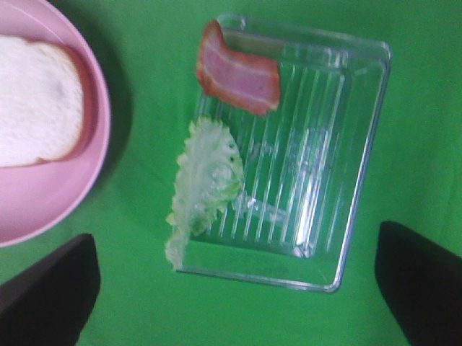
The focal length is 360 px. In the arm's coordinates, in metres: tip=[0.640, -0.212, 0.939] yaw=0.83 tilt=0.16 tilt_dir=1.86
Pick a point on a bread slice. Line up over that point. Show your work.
Bread slice: pixel (42, 107)
Spot straight below the gripper: (209, 152)
Error right in the picture ≈ -0.125 m
Error up in the picture ≈ 0.032 m
Picture right, in the arm's axes = (cos(yaw), sin(yaw)) = (cos(0.83), sin(0.83)) = (0.675, 0.738)
Picture up, in the arm's axes = (-sin(yaw), cos(yaw)) = (-0.738, 0.675)
Move = error right * picture right + error up * picture up = -0.125 * (0.675, 0.738) + 0.032 * (-0.738, 0.675) = (-0.108, -0.071) m
Goal = tip + move = (0.640, -0.212) + (-0.108, -0.071) = (0.532, -0.283) m
Length of the move = sqrt((-0.108)^2 + (-0.071)^2) = 0.129 m
Lined up before moving (within 0.02 m)? 0.129 >= 0.02, so no
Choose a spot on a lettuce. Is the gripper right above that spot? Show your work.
Lettuce: pixel (209, 182)
Spot straight below the gripper: (209, 152)
Error right in the picture ≈ 0.001 m
Error up in the picture ≈ -0.029 m
Picture right, in the arm's axes = (cos(yaw), sin(yaw)) = (cos(0.83), sin(0.83)) = (0.675, 0.738)
Picture up, in the arm's axes = (-sin(yaw), cos(yaw)) = (-0.738, 0.675)
Move = error right * picture right + error up * picture up = 0.001 * (0.675, 0.738) + (-0.029) * (-0.738, 0.675) = (0.022, -0.019) m
Goal = tip + move = (0.640, -0.212) + (0.022, -0.019) = (0.662, -0.231) m
Length of the move = sqrt(0.022^2 + (-0.019)^2) = 0.029 m
Lined up (within 0.02 m)? 0.029 >= 0.02, so no
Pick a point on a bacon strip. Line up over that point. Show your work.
Bacon strip: pixel (242, 79)
Spot straight below the gripper: (209, 152)
Error right in the picture ≈ 0.029 m
Error up in the picture ≈ 0.055 m
Picture right, in the arm's axes = (cos(yaw), sin(yaw)) = (cos(0.83), sin(0.83)) = (0.675, 0.738)
Picture up, in the arm's axes = (-sin(yaw), cos(yaw)) = (-0.738, 0.675)
Move = error right * picture right + error up * picture up = 0.029 * (0.675, 0.738) + 0.055 * (-0.738, 0.675) = (-0.021, 0.059) m
Goal = tip + move = (0.640, -0.212) + (-0.021, 0.059) = (0.619, -0.153) m
Length of the move = sqrt((-0.021)^2 + 0.059^2) = 0.063 m
Lined up before moving (within 0.02 m)? 0.063 >= 0.02, so no
